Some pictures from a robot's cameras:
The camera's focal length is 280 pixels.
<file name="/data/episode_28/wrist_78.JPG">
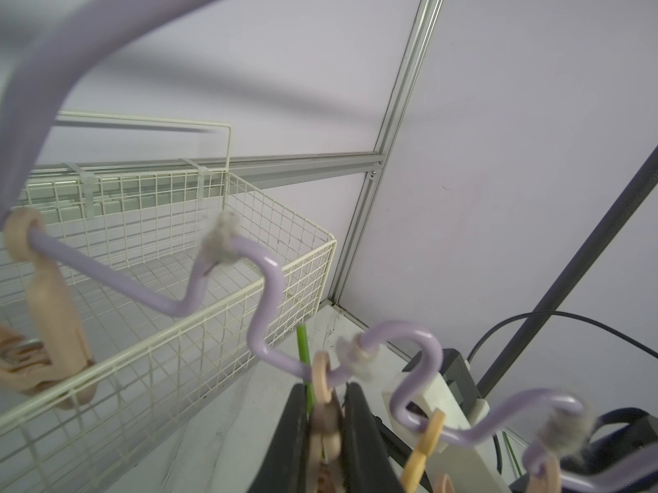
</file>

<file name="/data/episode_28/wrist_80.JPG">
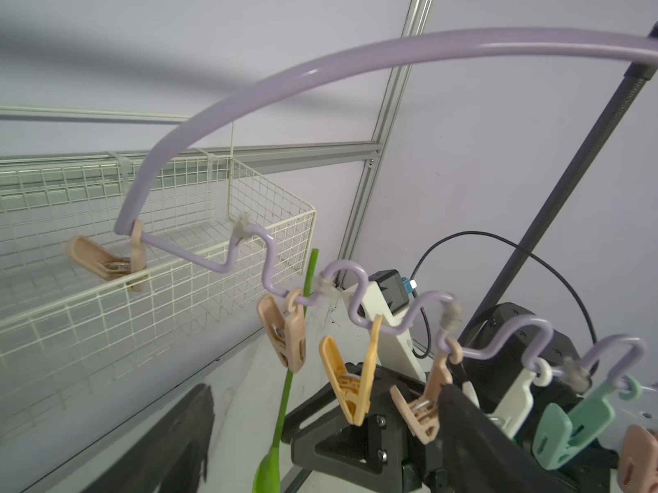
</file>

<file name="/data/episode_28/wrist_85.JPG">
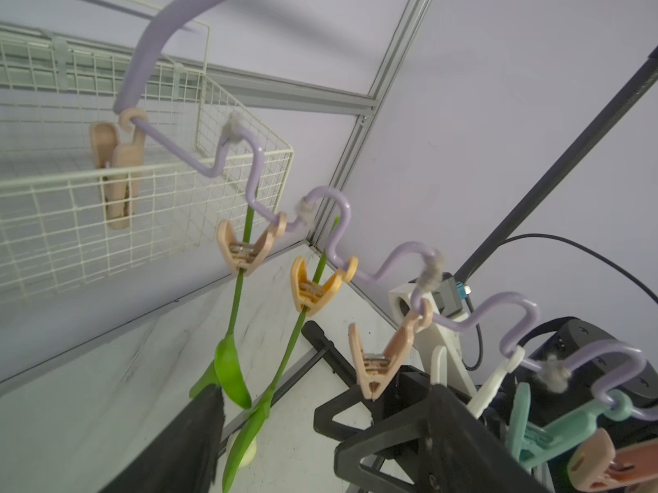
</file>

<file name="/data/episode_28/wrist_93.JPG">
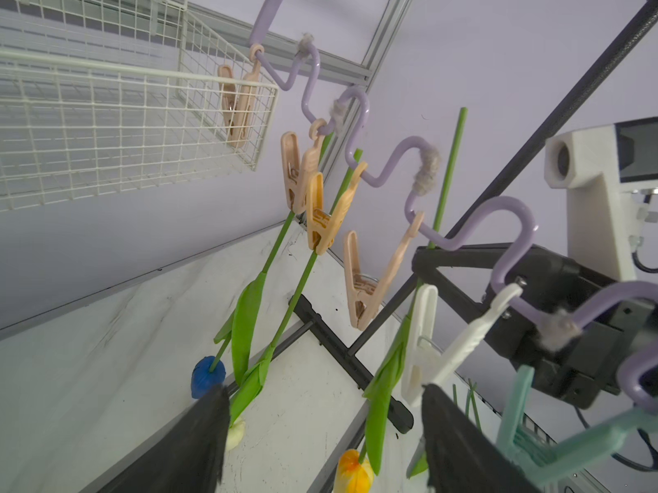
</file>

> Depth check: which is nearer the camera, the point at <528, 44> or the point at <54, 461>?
the point at <54, 461>
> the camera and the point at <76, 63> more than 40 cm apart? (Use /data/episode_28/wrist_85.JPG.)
no
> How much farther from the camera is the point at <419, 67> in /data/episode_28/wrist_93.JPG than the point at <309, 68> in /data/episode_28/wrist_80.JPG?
47.1 cm
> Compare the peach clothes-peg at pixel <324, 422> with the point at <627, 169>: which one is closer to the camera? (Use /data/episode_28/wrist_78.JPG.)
the peach clothes-peg at pixel <324, 422>
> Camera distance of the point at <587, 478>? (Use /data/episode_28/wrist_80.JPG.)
about 21.2 cm
